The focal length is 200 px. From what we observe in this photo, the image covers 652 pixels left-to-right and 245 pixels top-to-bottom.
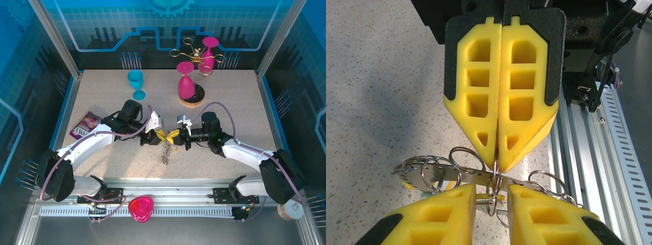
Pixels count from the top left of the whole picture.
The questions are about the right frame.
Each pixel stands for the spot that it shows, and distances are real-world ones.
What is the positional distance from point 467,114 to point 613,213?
301 mm

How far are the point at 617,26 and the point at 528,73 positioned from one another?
304 millimetres

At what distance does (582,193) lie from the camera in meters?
0.289

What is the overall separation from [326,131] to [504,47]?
28.8cm

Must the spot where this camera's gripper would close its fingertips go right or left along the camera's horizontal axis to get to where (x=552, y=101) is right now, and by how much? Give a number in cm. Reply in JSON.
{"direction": "right", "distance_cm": 2.4}

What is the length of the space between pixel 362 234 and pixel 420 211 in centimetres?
20.7

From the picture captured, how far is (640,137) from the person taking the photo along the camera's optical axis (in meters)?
0.367

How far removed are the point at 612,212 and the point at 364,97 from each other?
1.321 ft

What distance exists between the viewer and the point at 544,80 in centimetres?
8.1

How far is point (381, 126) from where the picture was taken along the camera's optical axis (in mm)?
279

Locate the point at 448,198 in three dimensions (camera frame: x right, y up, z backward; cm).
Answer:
(-1.5, -2.9, -7.5)

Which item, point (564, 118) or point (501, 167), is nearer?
point (501, 167)

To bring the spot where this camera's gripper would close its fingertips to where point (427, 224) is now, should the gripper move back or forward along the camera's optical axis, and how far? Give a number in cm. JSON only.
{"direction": "back", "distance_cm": 3.4}

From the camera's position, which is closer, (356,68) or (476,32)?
(476,32)

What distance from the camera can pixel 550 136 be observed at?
13.03 inches

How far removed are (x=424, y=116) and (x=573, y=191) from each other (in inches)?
9.74

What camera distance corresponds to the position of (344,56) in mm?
327

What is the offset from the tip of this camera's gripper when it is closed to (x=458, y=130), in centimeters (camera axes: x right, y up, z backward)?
(-4.8, 2.2, -20.7)

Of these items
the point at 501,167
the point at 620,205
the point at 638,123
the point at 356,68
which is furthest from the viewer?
the point at 638,123

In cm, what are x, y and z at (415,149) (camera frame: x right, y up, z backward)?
(-10.2, -3.7, -27.2)

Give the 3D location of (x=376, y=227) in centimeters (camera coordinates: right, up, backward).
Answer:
(-3.3, -3.1, -5.8)

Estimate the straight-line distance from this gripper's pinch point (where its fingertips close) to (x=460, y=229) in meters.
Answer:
0.037

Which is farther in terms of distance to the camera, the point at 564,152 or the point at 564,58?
the point at 564,152

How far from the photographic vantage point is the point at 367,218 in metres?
0.221

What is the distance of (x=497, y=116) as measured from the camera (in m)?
0.085

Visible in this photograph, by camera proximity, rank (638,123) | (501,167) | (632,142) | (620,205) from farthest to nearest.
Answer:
(638,123) > (632,142) > (620,205) > (501,167)

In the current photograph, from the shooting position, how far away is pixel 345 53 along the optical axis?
331 millimetres
